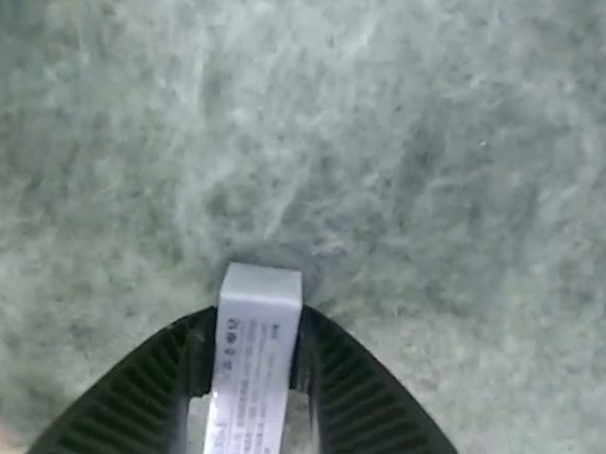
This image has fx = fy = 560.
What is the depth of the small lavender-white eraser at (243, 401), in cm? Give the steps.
Actual size ≈ 1.6 cm
Opposite edges: (211, 397), (285, 407)
Apparent size = √((285 − 211)² + (407 − 397)²) = 75 px
Depth = focal length × actual size / apparent size = 560 × 1.6 / 75 = 11.9 cm
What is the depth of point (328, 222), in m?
0.119
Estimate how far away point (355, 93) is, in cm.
10.9
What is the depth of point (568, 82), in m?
0.108
